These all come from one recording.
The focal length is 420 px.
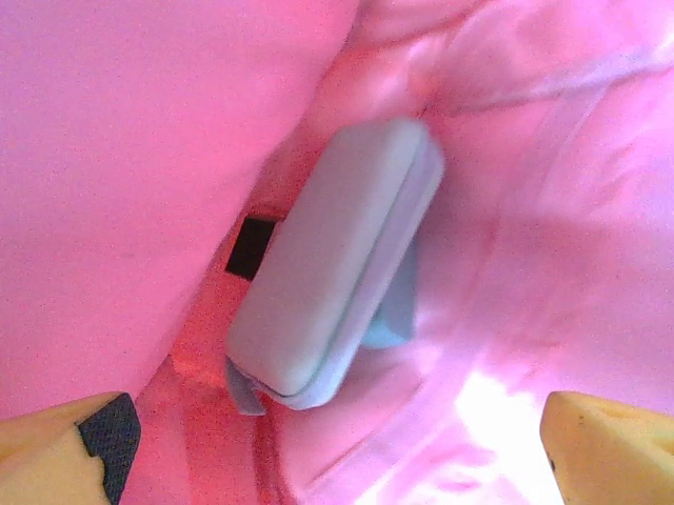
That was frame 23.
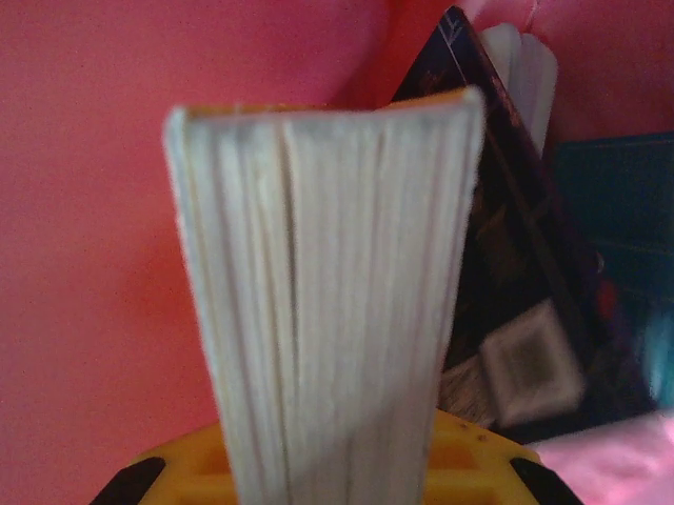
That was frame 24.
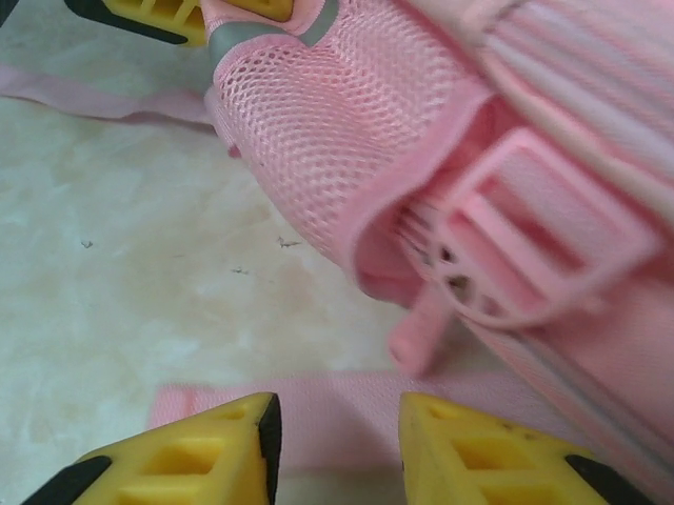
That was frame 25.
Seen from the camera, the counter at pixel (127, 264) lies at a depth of 16.2 cm.
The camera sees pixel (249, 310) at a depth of 14.5 cm.
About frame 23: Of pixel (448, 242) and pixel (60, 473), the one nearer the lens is pixel (60, 473).
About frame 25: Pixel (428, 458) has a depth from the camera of 6.9 cm.
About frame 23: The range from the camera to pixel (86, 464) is 7.7 cm.
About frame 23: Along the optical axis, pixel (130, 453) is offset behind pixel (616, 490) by 2.2 cm.
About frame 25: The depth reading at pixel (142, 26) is 14.2 cm.
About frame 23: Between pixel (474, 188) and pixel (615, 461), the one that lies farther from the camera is pixel (474, 188).
